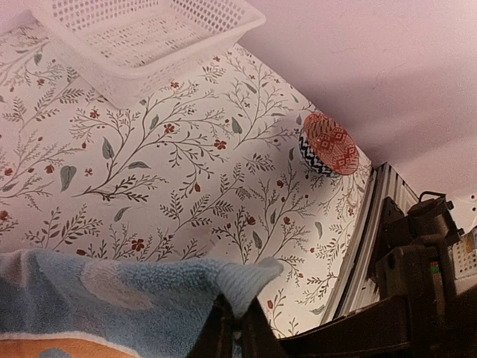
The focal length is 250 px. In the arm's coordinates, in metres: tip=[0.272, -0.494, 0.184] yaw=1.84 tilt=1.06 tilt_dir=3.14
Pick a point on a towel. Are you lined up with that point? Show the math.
Towel: at (68, 306)
Spot straight below the gripper: (236, 304)
Error right in the image ≈ -0.092 m
Error up in the image ≈ -0.012 m
Image right, in the arm's axes = (cos(yaw), sin(yaw)) = (cos(1.84), sin(1.84)) = (-0.266, 0.964)
Image up, in the arm's axes = (-sin(yaw), cos(yaw)) = (-0.964, -0.266)
Move = error right · image right + error up · image up = -0.092 · (-0.266, 0.964) + (-0.012) · (-0.964, -0.266) = (0.036, -0.085) m
New position = tip + move = (0.272, -0.494) + (0.036, -0.085) = (0.308, -0.579) m
Length of the move = √(0.036² + (-0.085)²) = 0.092 m
Lined up (within 0.02 m)? 0.092 ≥ 0.02, so no
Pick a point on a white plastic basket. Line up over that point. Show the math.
White plastic basket: at (128, 46)
Spot straight below the gripper: (236, 304)
Error right in the image ≈ -0.129 m
Error up in the image ≈ 0.383 m
Image right, in the arm's axes = (cos(yaw), sin(yaw)) = (cos(1.84), sin(1.84)) = (-0.266, 0.964)
Image up, in the arm's axes = (-sin(yaw), cos(yaw)) = (-0.964, -0.266)
Move = error right · image right + error up · image up = -0.129 · (-0.266, 0.964) + 0.383 · (-0.964, -0.266) = (-0.335, -0.226) m
New position = tip + move = (0.272, -0.494) + (-0.335, -0.226) = (-0.063, -0.720) m
Length of the move = √((-0.335)² + (-0.226)²) = 0.404 m
Lined up before moving (within 0.02 m)? 0.404 ≥ 0.02, so no
